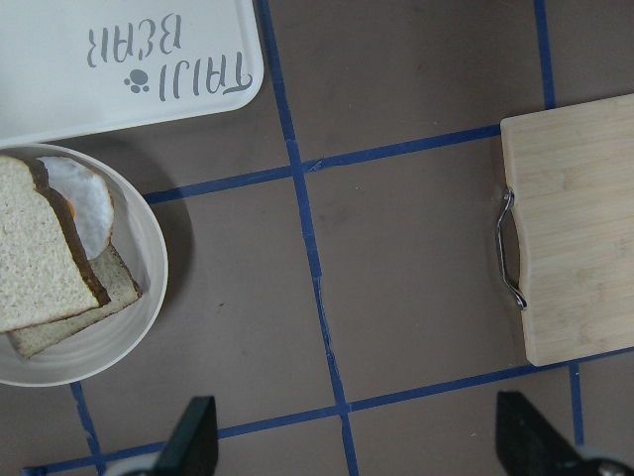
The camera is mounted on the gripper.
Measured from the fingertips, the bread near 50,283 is 11.7 in away.
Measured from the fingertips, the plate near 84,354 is 13.3 in away.
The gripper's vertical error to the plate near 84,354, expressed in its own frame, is 2.9 in down.
